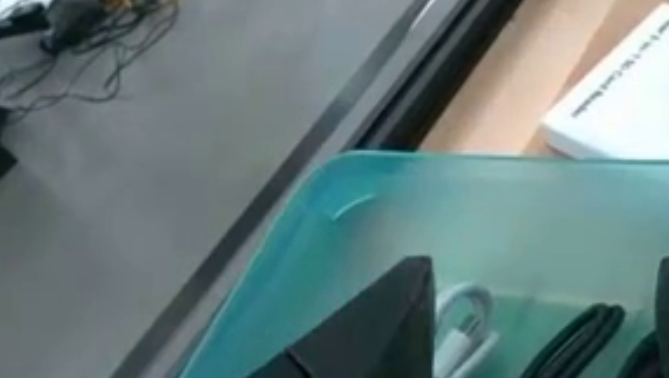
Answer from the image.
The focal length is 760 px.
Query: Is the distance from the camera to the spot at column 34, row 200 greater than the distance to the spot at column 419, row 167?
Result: yes
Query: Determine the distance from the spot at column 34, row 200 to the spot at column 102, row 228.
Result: 39.4 cm
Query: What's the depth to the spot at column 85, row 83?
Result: 289.9 cm
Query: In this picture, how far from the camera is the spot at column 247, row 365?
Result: 25.0 cm
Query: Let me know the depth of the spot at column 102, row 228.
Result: 221.7 cm
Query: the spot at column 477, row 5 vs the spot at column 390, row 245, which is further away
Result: the spot at column 477, row 5
